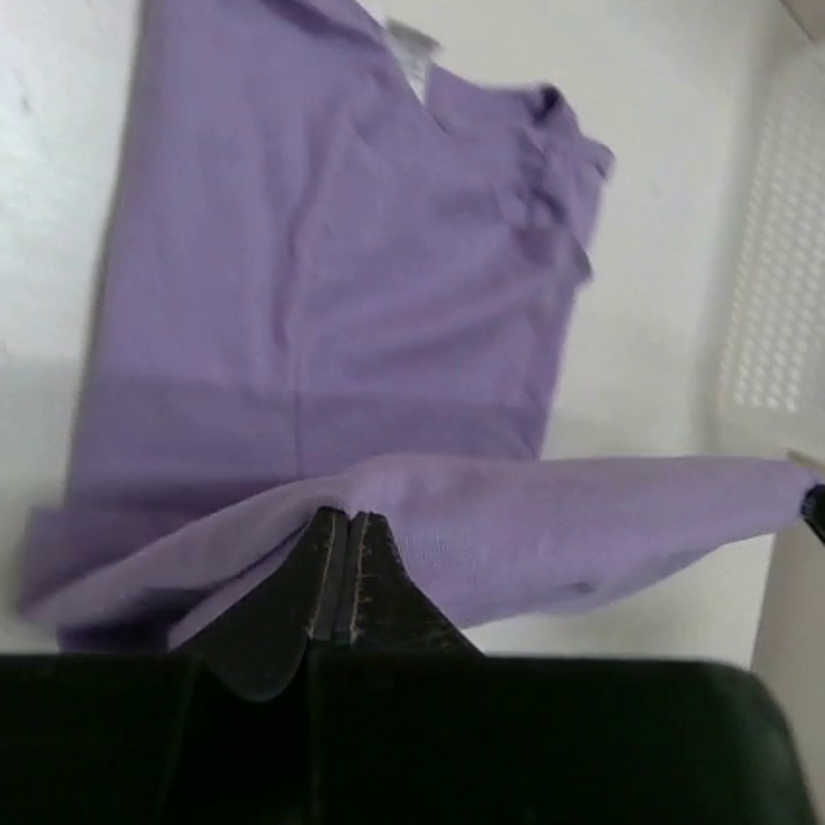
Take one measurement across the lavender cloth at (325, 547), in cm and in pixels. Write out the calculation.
Real size: about 29.8 cm
Edge pixels: (30, 567), (796, 516)
Size in the image = sqrt((796 - 30)^2 + (567 - 516)^2) = 768 px
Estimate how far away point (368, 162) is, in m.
0.32
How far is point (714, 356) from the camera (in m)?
0.56
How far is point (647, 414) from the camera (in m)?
0.51
